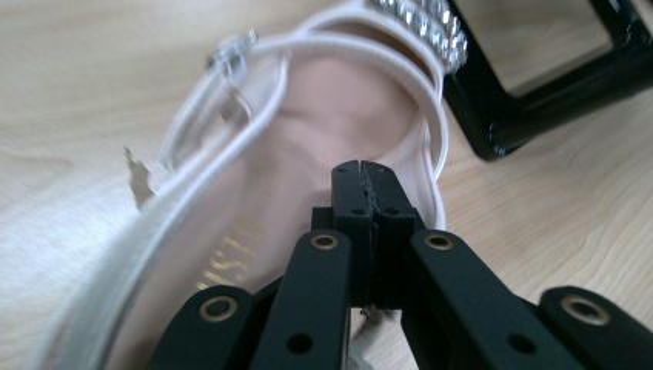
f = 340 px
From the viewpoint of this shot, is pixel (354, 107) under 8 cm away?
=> no
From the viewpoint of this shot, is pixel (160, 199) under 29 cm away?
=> yes
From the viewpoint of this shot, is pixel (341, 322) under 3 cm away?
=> no
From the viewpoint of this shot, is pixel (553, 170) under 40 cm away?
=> yes
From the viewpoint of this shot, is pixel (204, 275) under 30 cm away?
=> yes
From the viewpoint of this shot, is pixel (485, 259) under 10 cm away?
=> no
